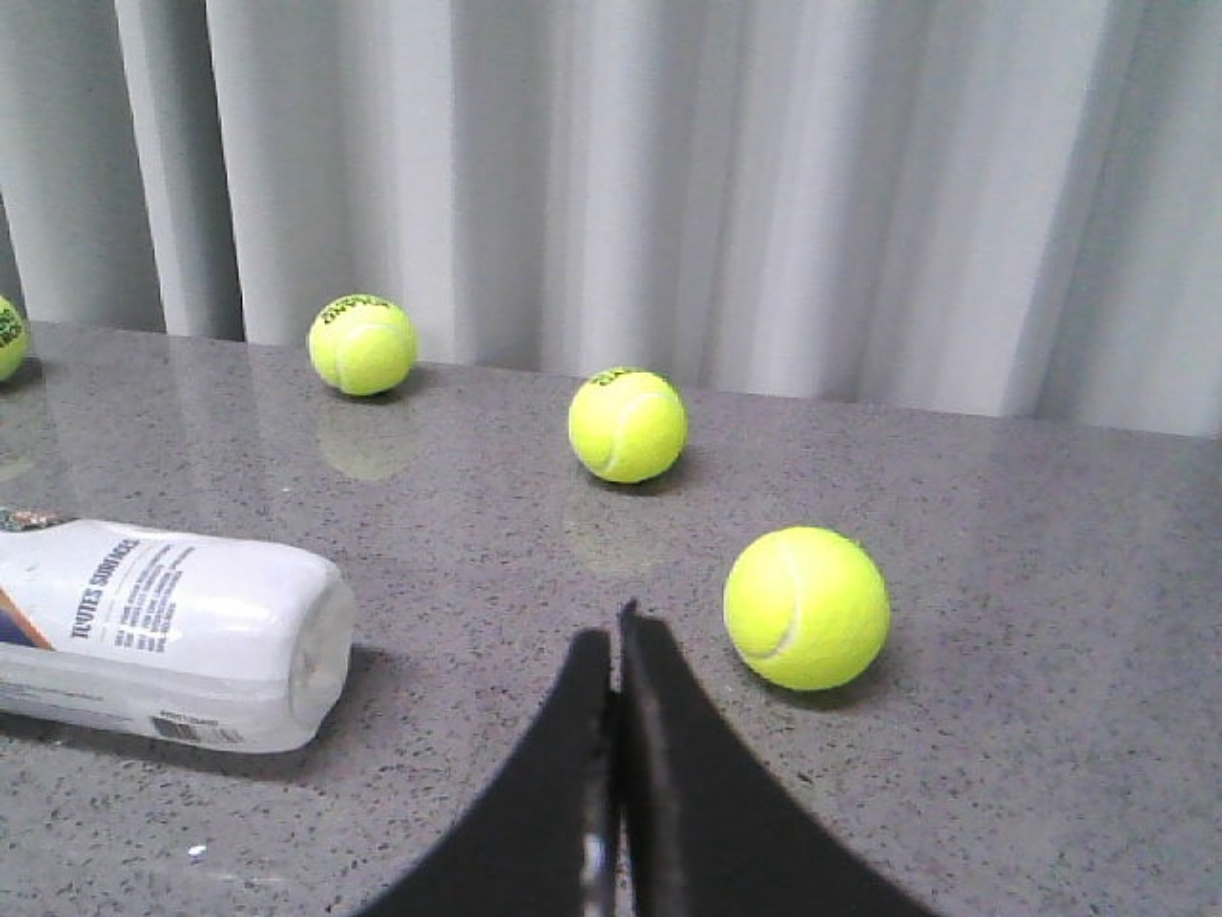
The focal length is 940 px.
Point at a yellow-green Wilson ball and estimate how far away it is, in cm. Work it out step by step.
Position in the image: (808, 610)
Opposite edges: (724, 608), (888, 608)
Span in pixels = 888 − 724 = 164 px
Real span ≈ 6.5 cm
Depth = focal length × real span / span in pixels = 940 × 6.5 / 164 = 37.3 cm
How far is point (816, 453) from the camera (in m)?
0.600
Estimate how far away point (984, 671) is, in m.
0.413
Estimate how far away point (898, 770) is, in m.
0.358
